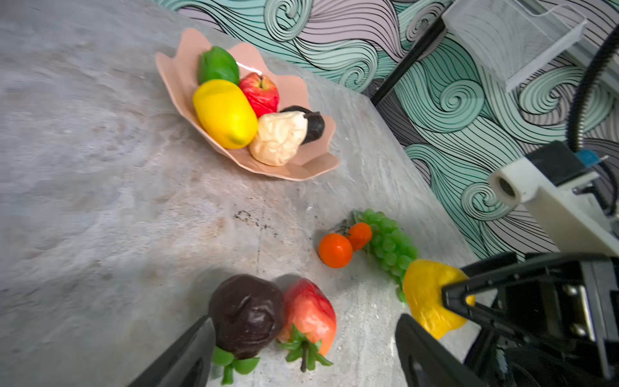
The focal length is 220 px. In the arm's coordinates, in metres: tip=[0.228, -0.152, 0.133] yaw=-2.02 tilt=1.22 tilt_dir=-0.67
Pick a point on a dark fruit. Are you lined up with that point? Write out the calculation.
Dark fruit: at (246, 311)
Where the gripper would land if it went straight down: (237, 350)
Offset right in the picture ≈ -0.002 m
Offset up in the picture ≈ 0.020 m
Picture right, in the arm's axes = (cos(yaw), sin(yaw)) = (cos(-2.02), sin(-2.02)) = (-0.434, -0.901)
Picture up, in the arm's axes = (-sin(yaw), cos(yaw)) = (0.901, -0.434)
Move = offset right × picture right + offset up × picture up = -0.002 × (-0.434, -0.901) + 0.020 × (0.901, -0.434) = (0.019, -0.007) m
Target = tip + move = (0.228, -0.152) + (0.019, -0.007) = (0.247, -0.159) m
Distance to move = √(0.019² + (-0.007)²) = 0.02025 m
Lined up (within 0.02 m)? 0.02025 ≥ 0.02, so no
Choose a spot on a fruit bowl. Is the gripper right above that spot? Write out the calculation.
Fruit bowl: at (177, 67)
Where the gripper would land if it went straight down: (237, 350)
Offset right in the picture ≈ -0.126 m
Offset up in the picture ≈ 0.260 m
Picture right, in the arm's axes = (cos(yaw), sin(yaw)) = (cos(-2.02), sin(-2.02)) = (-0.434, -0.901)
Picture up, in the arm's axes = (-sin(yaw), cos(yaw)) = (0.901, -0.434)
Move = offset right × picture right + offset up × picture up = -0.126 × (-0.434, -0.901) + 0.260 × (0.901, -0.434) = (0.289, 0.001) m
Target = tip + move = (0.228, -0.152) + (0.289, 0.001) = (0.517, -0.151) m
Distance to move = √(0.289² + 0.001²) = 0.289 m
Lined up (within 0.02 m)? 0.289 ≥ 0.02, so no
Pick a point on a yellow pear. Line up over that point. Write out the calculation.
Yellow pear: at (429, 294)
Where the gripper would land if it went straight down: (237, 350)
Offset right in the picture ≈ 0.126 m
Offset up in the picture ≈ 0.034 m
Picture right, in the arm's axes = (cos(yaw), sin(yaw)) = (cos(-2.02), sin(-2.02)) = (-0.434, -0.901)
Picture up, in the arm's axes = (-sin(yaw), cos(yaw)) = (0.901, -0.434)
Move = offset right × picture right + offset up × picture up = 0.126 × (-0.434, -0.901) + 0.034 × (0.901, -0.434) = (-0.024, -0.128) m
Target = tip + move = (0.228, -0.152) + (-0.024, -0.128) = (0.204, -0.280) m
Distance to move = √((-0.024)² + (-0.128)²) = 0.130 m
Lined up before the move (within 0.02 m)? 0.130 ≥ 0.02, so no
